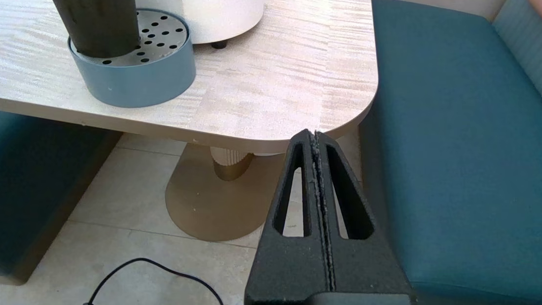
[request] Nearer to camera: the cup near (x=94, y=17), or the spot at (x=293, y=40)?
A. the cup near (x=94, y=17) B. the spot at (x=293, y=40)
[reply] A. the cup near (x=94, y=17)
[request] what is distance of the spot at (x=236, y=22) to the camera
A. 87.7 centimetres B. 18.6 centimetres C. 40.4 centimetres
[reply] C. 40.4 centimetres
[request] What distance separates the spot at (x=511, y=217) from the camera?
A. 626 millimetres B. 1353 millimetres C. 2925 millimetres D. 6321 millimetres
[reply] A. 626 millimetres
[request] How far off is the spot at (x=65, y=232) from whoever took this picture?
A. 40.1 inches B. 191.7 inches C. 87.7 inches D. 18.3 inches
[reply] A. 40.1 inches
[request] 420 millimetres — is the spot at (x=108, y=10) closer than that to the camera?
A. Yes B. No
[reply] A. Yes
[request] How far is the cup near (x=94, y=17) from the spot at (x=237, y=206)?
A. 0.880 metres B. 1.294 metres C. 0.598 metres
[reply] A. 0.880 metres
